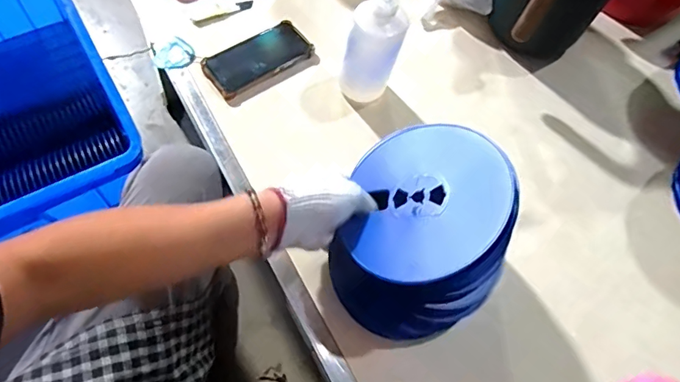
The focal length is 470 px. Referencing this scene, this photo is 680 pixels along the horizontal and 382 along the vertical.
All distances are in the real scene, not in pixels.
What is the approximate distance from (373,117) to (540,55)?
1.022 feet

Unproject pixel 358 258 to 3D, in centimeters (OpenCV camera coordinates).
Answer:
(1.7, 6.6, 47.4)

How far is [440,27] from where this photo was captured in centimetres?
77.5

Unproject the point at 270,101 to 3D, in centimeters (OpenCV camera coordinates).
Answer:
(-10.4, -13.1, 67.0)

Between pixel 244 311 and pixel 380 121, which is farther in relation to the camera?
pixel 244 311

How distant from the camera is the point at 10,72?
110.2cm

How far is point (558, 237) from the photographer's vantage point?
2.112 feet

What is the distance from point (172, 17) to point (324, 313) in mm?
509

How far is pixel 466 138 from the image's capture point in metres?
0.475

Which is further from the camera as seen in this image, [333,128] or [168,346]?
[333,128]

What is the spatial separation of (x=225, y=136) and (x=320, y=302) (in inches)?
10.06

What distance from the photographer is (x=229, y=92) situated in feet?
2.141

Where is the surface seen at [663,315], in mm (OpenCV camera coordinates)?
(380, 147, 606)

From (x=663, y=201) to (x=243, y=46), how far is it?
0.640 m

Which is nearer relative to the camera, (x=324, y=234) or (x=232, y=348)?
(x=324, y=234)

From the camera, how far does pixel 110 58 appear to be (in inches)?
48.34

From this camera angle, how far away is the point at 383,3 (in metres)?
0.555

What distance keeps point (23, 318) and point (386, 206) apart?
33.8cm

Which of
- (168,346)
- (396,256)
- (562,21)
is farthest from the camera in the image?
(562,21)

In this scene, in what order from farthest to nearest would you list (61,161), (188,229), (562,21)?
(61,161), (562,21), (188,229)

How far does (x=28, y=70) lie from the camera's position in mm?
1118

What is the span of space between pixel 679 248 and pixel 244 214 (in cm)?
58.6

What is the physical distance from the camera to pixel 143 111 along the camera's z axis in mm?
1157
